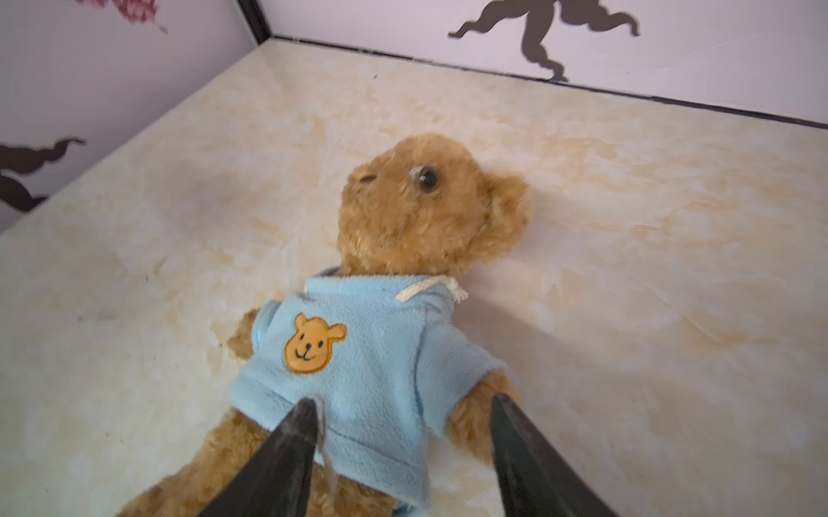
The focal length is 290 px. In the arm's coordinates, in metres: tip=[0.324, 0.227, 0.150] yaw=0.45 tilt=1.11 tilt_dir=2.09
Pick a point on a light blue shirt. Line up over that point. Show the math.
Light blue shirt: pixel (403, 367)
Going straight down, the gripper lands at: (428, 443)
Gap right in the picture ≈ -0.005 m
Gap up in the picture ≈ 0.027 m
Picture right, in the arm's axes = (cos(yaw), sin(yaw)) = (cos(0.45), sin(0.45)) = (0.900, 0.435)
Picture up, in the arm's axes = (-sin(yaw), cos(yaw)) = (-0.435, 0.900)
Move = gap right · picture right + gap up · picture up = -0.005 · (0.900, 0.435) + 0.027 · (-0.435, 0.900) = (-0.016, 0.022) m
Goal = tip + move = (0.324, 0.227) + (-0.016, 0.022) = (0.308, 0.249) m
Distance to move = √((-0.016)² + 0.022²) = 0.027 m
Already lined up (within 0.02 m)? 0.027 ≥ 0.02, so no
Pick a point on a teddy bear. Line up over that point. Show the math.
Teddy bear: pixel (360, 341)
Going straight down, the gripper lands at: (428, 443)
Gap right in the picture ≈ -0.028 m
Gap up in the picture ≈ 0.040 m
Picture right, in the arm's axes = (cos(yaw), sin(yaw)) = (cos(0.45), sin(0.45)) = (0.900, 0.435)
Picture up, in the arm's axes = (-sin(yaw), cos(yaw)) = (-0.435, 0.900)
Move = gap right · picture right + gap up · picture up = -0.028 · (0.900, 0.435) + 0.040 · (-0.435, 0.900) = (-0.043, 0.024) m
Goal = tip + move = (0.324, 0.227) + (-0.043, 0.024) = (0.281, 0.251) m
Distance to move = √((-0.043)² + 0.024²) = 0.049 m
Already lined up (within 0.02 m)? 0.049 ≥ 0.02, so no
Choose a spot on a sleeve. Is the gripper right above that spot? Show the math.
Sleeve: pixel (268, 309)
Going straight down, the gripper lands at: (428, 443)
Gap right in the picture ≈ -0.097 m
Gap up in the picture ≈ 0.069 m
Picture right, in the arm's axes = (cos(yaw), sin(yaw)) = (cos(0.45), sin(0.45)) = (0.900, 0.435)
Picture up, in the arm's axes = (-sin(yaw), cos(yaw)) = (-0.435, 0.900)
Move = gap right · picture right + gap up · picture up = -0.097 · (0.900, 0.435) + 0.069 · (-0.435, 0.900) = (-0.117, 0.020) m
Goal = tip + move = (0.324, 0.227) + (-0.117, 0.020) = (0.207, 0.247) m
Distance to move = √((-0.117)² + 0.020²) = 0.119 m
Lined up (within 0.02 m)? 0.119 ≥ 0.02, so no
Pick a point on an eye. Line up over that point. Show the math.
Eye: pixel (427, 178)
Going straight down, the gripper lands at: (428, 443)
Gap right in the picture ≈ 0.016 m
Gap up in the picture ≈ 0.122 m
Picture right, in the arm's axes = (cos(yaw), sin(yaw)) = (cos(0.45), sin(0.45)) = (0.900, 0.435)
Picture up, in the arm's axes = (-sin(yaw), cos(yaw)) = (-0.435, 0.900)
Move = gap right · picture right + gap up · picture up = 0.016 · (0.900, 0.435) + 0.122 · (-0.435, 0.900) = (-0.039, 0.117) m
Goal = tip + move = (0.324, 0.227) + (-0.039, 0.117) = (0.285, 0.344) m
Distance to move = √((-0.039)² + 0.117²) = 0.123 m
Already lined up (within 0.02 m)? 0.123 ≥ 0.02, so no
